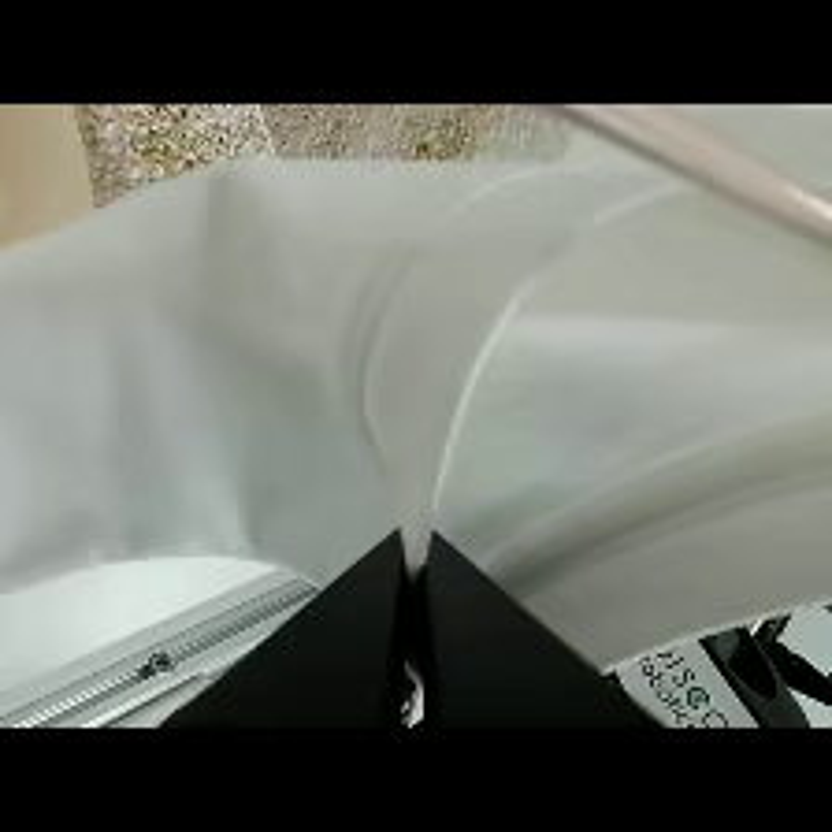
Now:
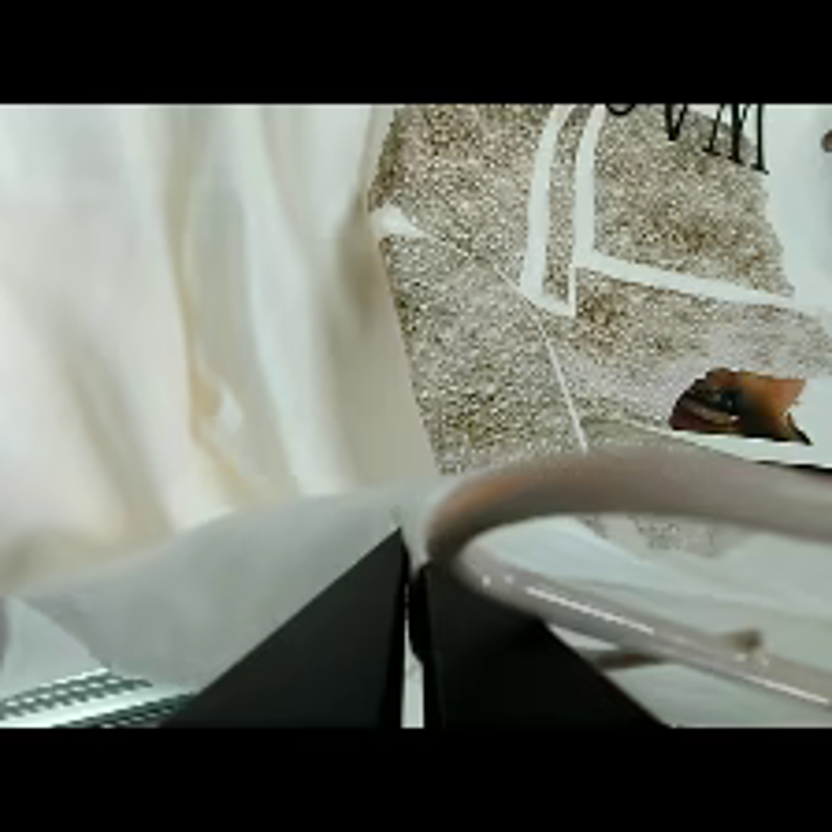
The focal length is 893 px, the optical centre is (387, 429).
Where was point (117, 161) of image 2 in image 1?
out of view
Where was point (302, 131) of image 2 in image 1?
out of view
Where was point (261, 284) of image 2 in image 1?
out of view
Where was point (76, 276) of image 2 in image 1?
out of view
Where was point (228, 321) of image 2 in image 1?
out of view
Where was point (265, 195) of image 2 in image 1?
out of view
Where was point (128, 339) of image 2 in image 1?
out of view
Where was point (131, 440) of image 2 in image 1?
out of view
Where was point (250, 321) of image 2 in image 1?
out of view
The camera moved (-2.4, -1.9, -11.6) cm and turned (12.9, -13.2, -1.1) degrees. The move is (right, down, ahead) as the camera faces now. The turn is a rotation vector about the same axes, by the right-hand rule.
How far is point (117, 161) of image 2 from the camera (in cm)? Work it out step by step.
Same point in image 1: out of view, so can't triangulate
Depth by eye ≈ 26.4 cm
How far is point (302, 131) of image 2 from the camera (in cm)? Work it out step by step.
Same point in image 1: out of view, so can't triangulate
Depth by eye ≈ 29.8 cm
